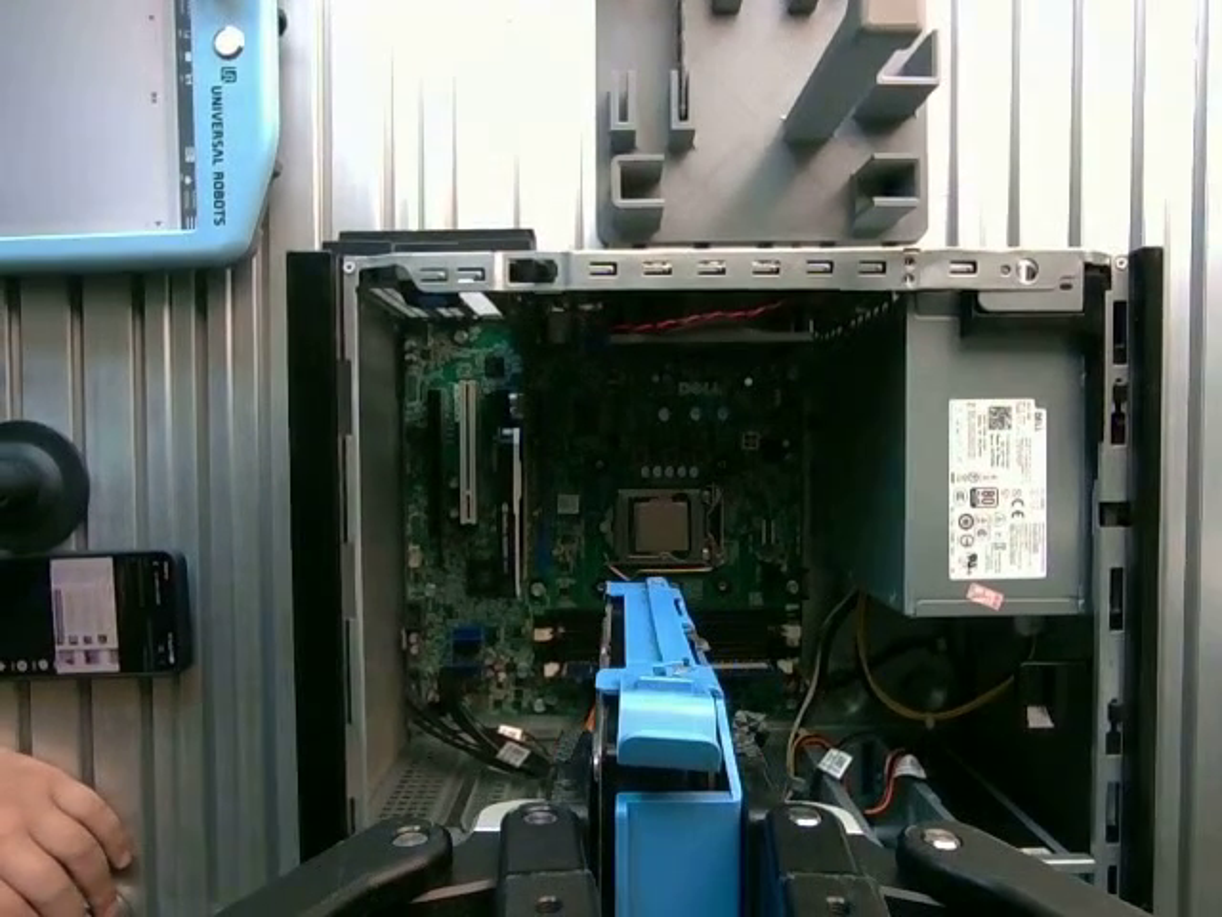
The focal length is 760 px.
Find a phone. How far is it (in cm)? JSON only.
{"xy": [83, 616], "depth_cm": 46.7}
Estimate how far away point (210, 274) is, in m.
0.472
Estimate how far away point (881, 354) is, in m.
0.352
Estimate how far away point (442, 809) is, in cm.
38.6
